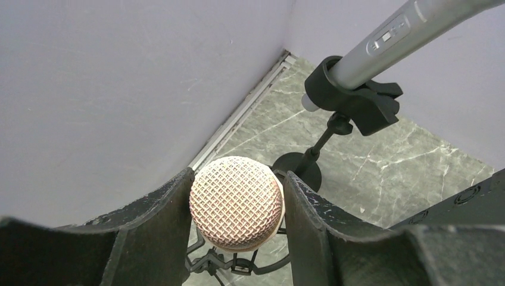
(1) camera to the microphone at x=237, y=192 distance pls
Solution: The microphone at x=237, y=192 sits about 11.2 cm away.
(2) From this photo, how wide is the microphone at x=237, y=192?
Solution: 4.2 cm, roughly.
